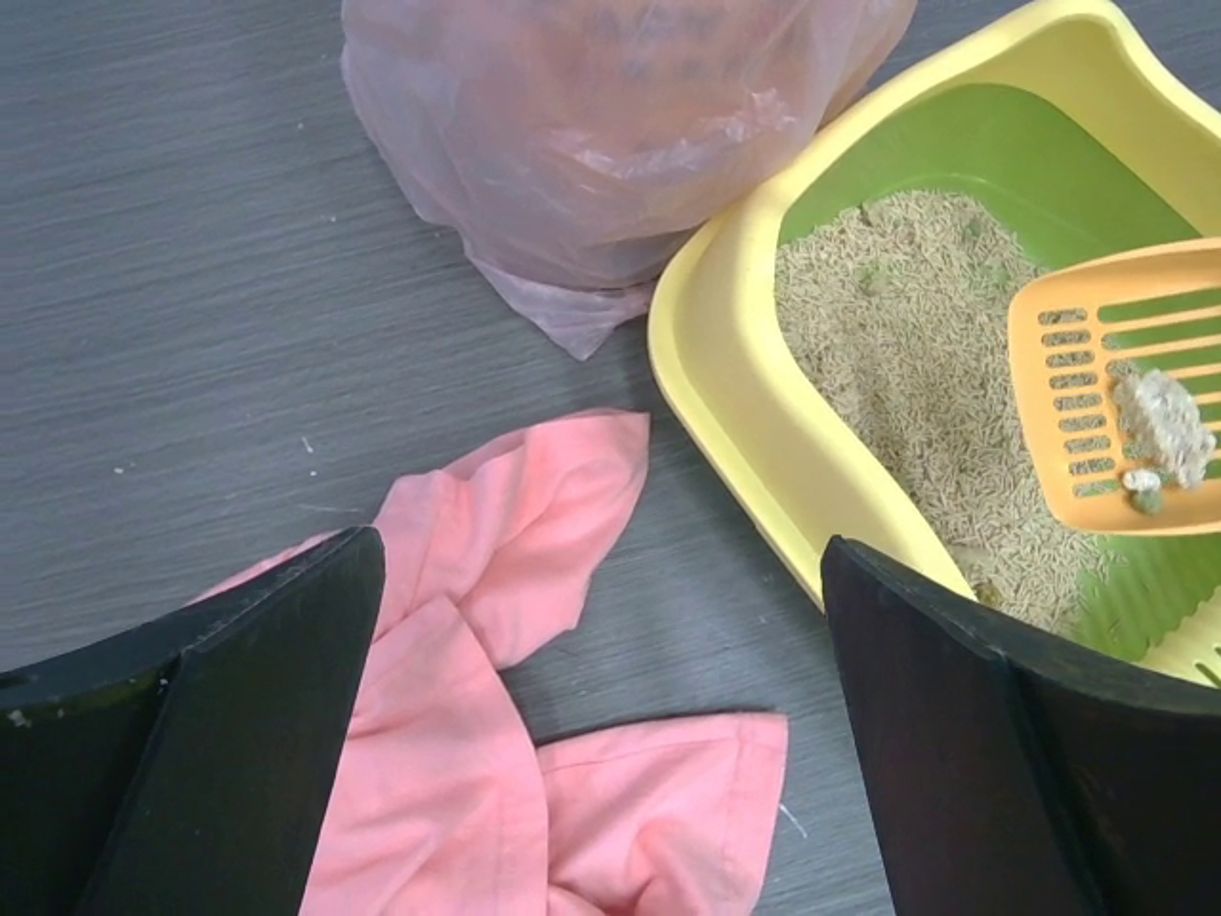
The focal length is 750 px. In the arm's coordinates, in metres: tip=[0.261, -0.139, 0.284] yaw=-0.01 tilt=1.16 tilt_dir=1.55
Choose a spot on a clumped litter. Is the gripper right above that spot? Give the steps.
Clumped litter: at (897, 291)
Where the gripper would land: (595, 627)
Error right in the image ≈ 0.180 m
Error up in the image ≈ 0.198 m
Image right, in the arm's axes = (cos(yaw), sin(yaw)) = (cos(-0.01), sin(-0.01)) = (1.000, -0.010)
Image up, in the arm's axes = (-sin(yaw), cos(yaw)) = (0.010, 1.000)
Move = error right · image right + error up · image up = 0.180 · (1.000, -0.010) + 0.198 · (0.010, 1.000) = (0.182, 0.196) m
New position = tip + move = (0.261, -0.139) + (0.182, 0.196) = (0.443, 0.057) m
Length of the move = √(0.182² + 0.196²) = 0.267 m
Lined up (within 0.02 m)? 0.267 ≥ 0.02, so no
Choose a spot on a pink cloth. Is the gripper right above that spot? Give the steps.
Pink cloth: at (455, 815)
Where the gripper would land: (595, 627)
Error right in the image ≈ -0.065 m
Error up in the image ≈ -0.091 m
Image right, in the arm's axes = (cos(yaw), sin(yaw)) = (cos(-0.01), sin(-0.01)) = (1.000, -0.010)
Image up, in the arm's axes = (-sin(yaw), cos(yaw)) = (0.010, 1.000)
Move = error right · image right + error up · image up = -0.065 · (1.000, -0.010) + (-0.091) · (0.010, 1.000) = (-0.066, -0.090) m
New position = tip + move = (0.261, -0.139) + (-0.066, -0.090) = (0.195, -0.229) m
Length of the move = √((-0.066)² + (-0.090)²) = 0.112 m
Lined up (within 0.02 m)? 0.112 ≥ 0.02, so no
